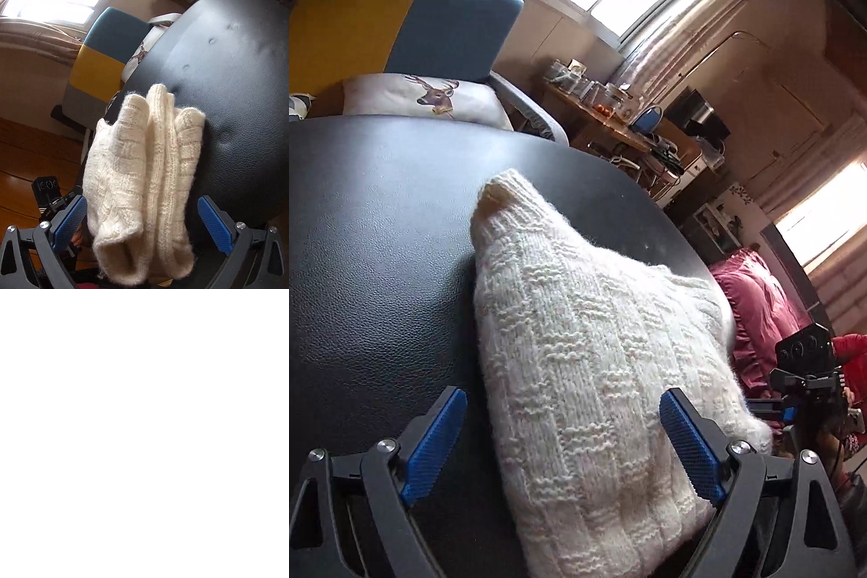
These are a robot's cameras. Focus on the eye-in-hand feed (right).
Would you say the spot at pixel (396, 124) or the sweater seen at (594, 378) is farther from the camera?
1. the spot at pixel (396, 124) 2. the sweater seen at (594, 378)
1. the spot at pixel (396, 124)
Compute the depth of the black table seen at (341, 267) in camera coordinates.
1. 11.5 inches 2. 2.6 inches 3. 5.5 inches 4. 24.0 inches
3. 5.5 inches
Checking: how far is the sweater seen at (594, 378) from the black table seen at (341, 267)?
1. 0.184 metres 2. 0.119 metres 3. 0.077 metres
1. 0.184 metres
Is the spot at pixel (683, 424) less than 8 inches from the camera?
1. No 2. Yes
2. Yes
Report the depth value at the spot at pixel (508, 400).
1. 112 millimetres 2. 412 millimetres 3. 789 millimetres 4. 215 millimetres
1. 112 millimetres
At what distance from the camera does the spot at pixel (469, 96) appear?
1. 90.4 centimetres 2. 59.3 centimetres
2. 59.3 centimetres
